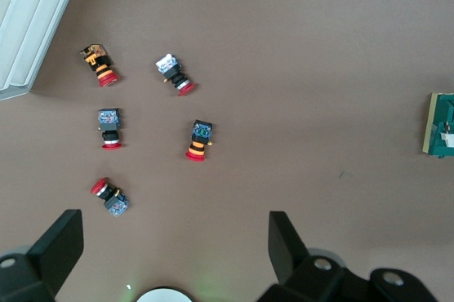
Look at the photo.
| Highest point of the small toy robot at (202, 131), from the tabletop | 1 inch |
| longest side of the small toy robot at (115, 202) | 3 inches |
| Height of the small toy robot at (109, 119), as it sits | 1 inch |
